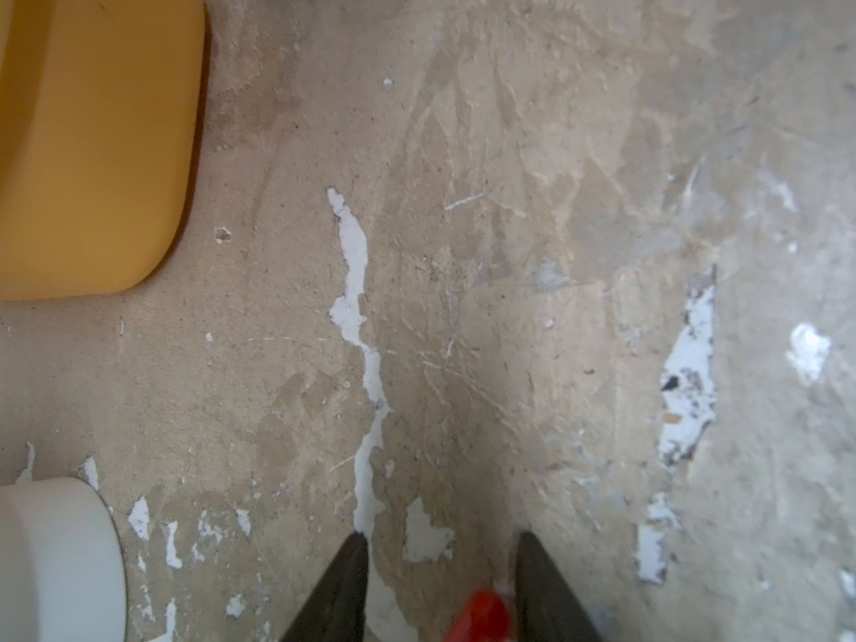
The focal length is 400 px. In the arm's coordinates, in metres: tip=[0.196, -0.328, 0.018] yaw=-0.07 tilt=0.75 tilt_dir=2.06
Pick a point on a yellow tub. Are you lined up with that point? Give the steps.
Yellow tub: at (38, 98)
Where the gripper would land, going straight down: (461, 546)
Gap right in the picture ≈ -0.106 m
Gap up in the picture ≈ 0.116 m
Picture right, in the arm's axes = (cos(yaw), sin(yaw)) = (cos(-0.07), sin(-0.07)) = (0.998, -0.070)
Picture up, in the arm's axes = (-sin(yaw), cos(yaw)) = (0.070, 0.998)
Move = gap right * picture right + gap up * picture up = -0.106 * (0.998, -0.070) + 0.116 * (0.070, 0.998) = (-0.098, 0.123) m
Target = tip + move = (0.196, -0.328) + (-0.098, 0.123) = (0.098, -0.205) m
Length of the move = sqrt((-0.098)^2 + 0.123^2) = 0.157 m
Lined up (within 0.02 m)? 0.157 >= 0.02, so no
